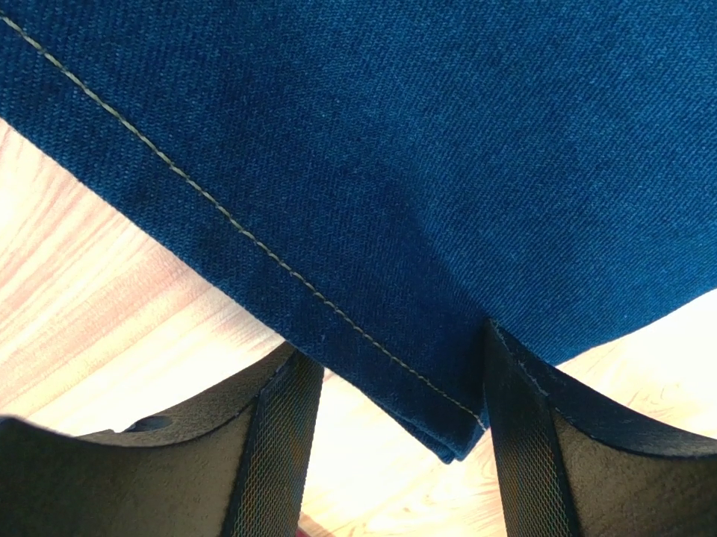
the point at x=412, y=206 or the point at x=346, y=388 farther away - the point at x=346, y=388
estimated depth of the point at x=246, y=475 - 0.078 meters
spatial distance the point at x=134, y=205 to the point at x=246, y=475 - 0.068 meters
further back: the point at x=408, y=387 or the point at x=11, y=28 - the point at x=408, y=387
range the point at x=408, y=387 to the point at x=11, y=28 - 0.124 meters
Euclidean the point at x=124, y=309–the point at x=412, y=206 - 0.091 meters
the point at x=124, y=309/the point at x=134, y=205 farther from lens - the point at x=124, y=309
